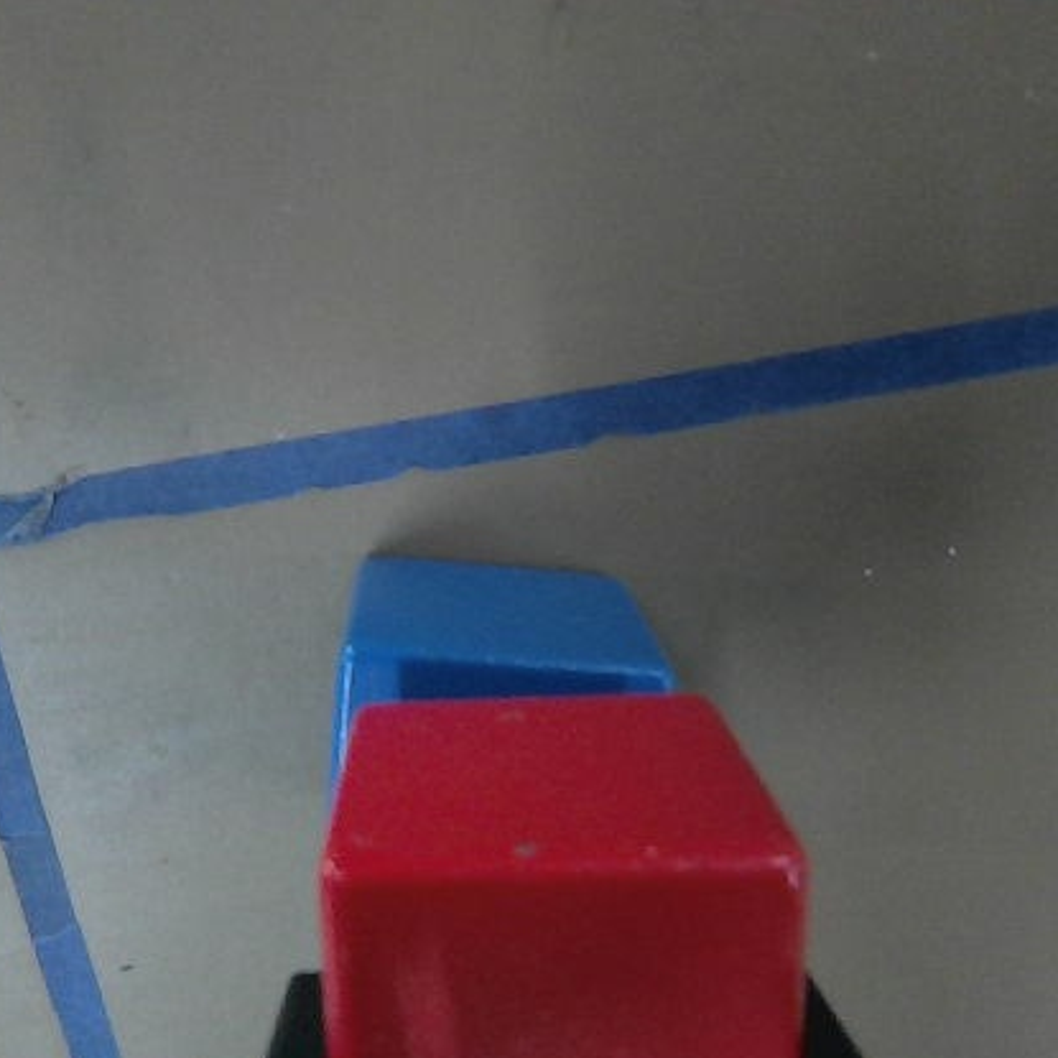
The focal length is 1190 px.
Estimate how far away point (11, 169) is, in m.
0.195
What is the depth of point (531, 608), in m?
0.195
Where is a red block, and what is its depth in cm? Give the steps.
Location: (564, 880)
Endpoints: (325, 957), (801, 957)
Size in pixels = 801 - 325 = 476 px
Actual size ≈ 5.0 cm
Depth = focal length · actual size / size in pixels = 1190 · 5.0 / 476 = 12.5 cm
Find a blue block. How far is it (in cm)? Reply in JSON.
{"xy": [439, 630], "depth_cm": 17.9}
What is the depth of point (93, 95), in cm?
19.1
